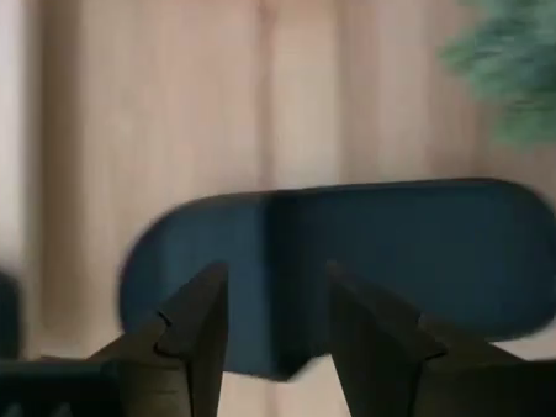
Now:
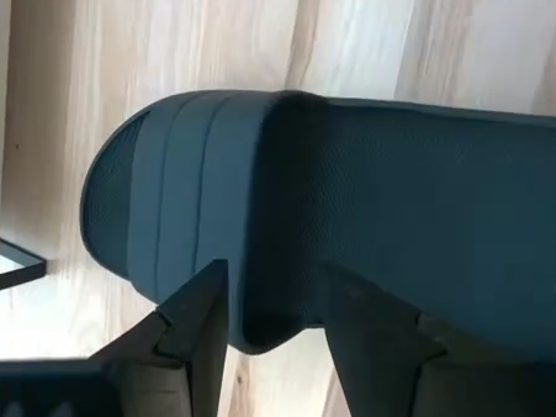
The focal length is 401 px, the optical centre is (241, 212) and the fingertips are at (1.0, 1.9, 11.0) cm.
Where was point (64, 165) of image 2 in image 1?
[89, 277]
